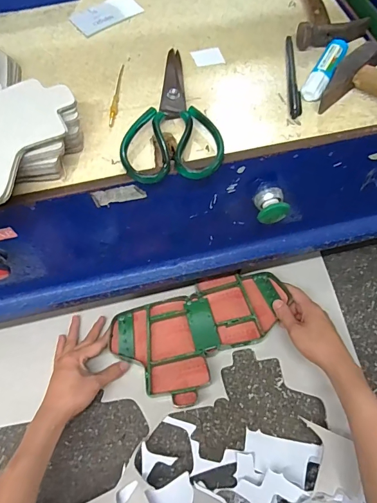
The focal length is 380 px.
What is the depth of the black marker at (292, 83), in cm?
44.6
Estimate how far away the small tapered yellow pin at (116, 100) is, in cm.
44.6
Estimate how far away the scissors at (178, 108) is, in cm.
41.8
